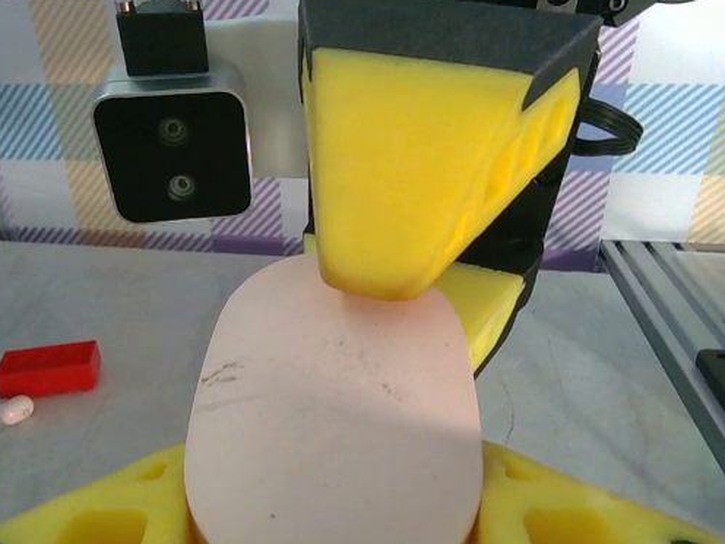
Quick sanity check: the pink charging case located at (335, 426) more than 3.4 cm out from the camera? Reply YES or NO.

YES.

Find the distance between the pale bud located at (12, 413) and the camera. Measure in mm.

358 mm.

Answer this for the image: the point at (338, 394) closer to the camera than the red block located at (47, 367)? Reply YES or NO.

YES.

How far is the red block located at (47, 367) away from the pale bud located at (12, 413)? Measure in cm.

3.7 cm.

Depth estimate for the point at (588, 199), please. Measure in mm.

617 mm.

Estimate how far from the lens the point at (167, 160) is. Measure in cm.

15.2 cm.

